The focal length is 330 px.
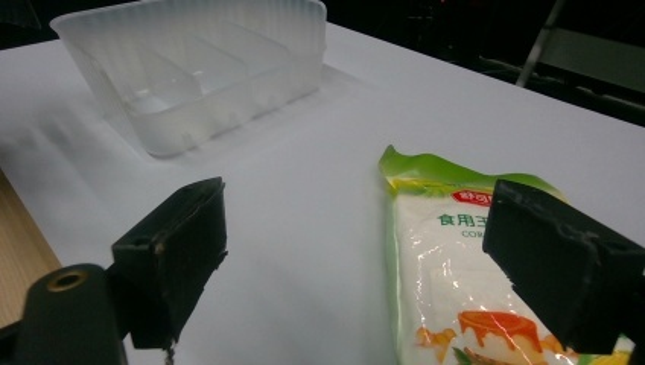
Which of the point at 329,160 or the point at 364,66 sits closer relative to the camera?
the point at 329,160

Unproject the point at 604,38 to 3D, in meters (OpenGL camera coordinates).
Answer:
(1.110, 0.563, -1.291)

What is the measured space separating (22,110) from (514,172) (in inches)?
19.90

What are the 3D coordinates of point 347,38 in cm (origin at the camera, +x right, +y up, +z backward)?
(4.2, 23.3, -53.7)

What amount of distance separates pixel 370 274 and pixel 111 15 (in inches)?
13.76

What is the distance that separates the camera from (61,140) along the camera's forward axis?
0.32 m

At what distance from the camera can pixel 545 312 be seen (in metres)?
0.07

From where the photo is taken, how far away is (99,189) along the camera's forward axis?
10.63 inches

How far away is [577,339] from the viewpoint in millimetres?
66

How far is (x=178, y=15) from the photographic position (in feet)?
1.22

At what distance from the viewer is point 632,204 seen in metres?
0.28

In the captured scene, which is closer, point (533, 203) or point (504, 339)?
point (533, 203)

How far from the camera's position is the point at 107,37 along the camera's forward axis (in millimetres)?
331

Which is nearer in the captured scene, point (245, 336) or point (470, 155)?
point (245, 336)

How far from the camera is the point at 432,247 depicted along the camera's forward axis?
20.7 cm

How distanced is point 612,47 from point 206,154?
1.66 m

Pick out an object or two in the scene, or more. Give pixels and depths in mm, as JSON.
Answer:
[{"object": "pouch", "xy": [444, 257], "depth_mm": 200}]

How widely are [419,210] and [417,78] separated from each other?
0.27m
